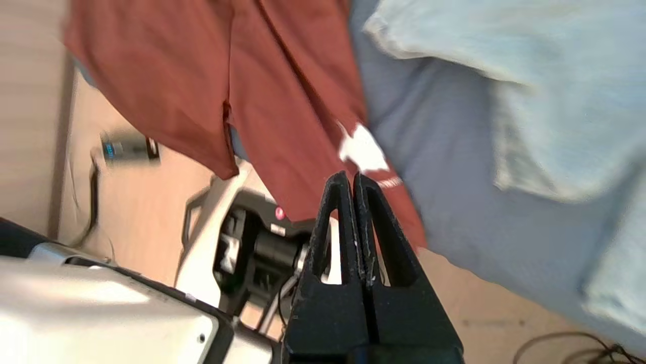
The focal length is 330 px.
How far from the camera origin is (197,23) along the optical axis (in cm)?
39.8

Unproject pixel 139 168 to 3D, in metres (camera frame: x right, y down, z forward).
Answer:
(-0.713, -0.059, 1.243)

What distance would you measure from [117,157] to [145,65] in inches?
36.31

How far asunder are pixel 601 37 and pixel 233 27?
36.4 centimetres

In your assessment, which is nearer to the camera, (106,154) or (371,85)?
(371,85)

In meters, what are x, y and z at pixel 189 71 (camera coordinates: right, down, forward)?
(-0.177, -0.147, 0.423)

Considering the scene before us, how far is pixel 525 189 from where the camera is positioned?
0.360 metres

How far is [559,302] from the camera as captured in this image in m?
0.401

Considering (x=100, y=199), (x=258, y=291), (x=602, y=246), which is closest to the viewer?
(x=602, y=246)

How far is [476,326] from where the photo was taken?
3.160 ft

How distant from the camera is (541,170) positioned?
0.333m

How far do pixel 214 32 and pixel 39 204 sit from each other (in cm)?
141.9

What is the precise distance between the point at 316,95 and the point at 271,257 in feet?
2.035

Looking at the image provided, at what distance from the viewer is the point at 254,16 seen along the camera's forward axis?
1.221 feet

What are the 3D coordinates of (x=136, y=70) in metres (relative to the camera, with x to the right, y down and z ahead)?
(-0.261, -0.157, 0.448)

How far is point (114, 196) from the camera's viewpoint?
1350mm

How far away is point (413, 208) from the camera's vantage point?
16.12 inches

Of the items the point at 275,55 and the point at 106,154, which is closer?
the point at 275,55

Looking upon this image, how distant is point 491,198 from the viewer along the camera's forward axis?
0.380m

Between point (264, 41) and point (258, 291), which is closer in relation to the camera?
point (264, 41)

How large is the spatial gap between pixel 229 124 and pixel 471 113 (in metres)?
0.311

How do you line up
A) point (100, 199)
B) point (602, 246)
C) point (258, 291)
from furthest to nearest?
1. point (100, 199)
2. point (258, 291)
3. point (602, 246)

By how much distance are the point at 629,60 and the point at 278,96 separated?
13.00 inches
